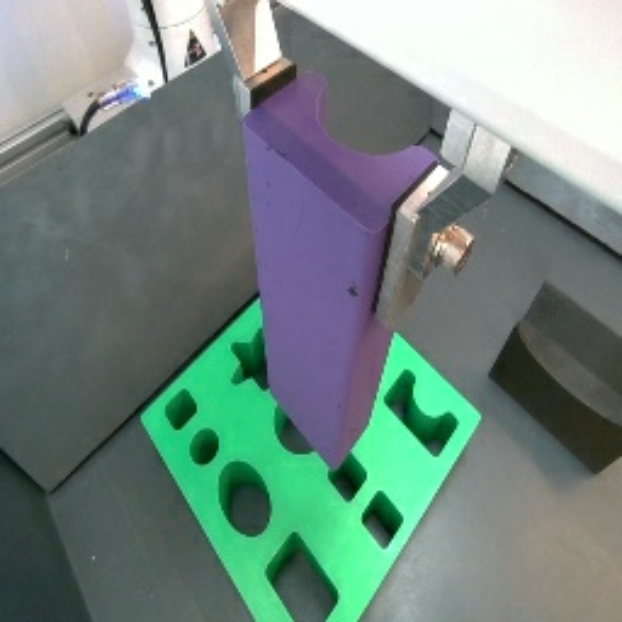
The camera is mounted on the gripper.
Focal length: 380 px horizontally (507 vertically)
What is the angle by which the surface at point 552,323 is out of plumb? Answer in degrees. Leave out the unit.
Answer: 49
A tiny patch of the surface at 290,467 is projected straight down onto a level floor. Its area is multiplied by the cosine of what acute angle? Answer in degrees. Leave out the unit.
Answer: 0
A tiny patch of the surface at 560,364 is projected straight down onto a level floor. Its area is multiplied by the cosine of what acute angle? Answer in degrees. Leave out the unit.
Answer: 6
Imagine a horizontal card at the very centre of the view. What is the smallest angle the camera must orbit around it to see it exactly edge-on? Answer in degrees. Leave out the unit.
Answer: 53
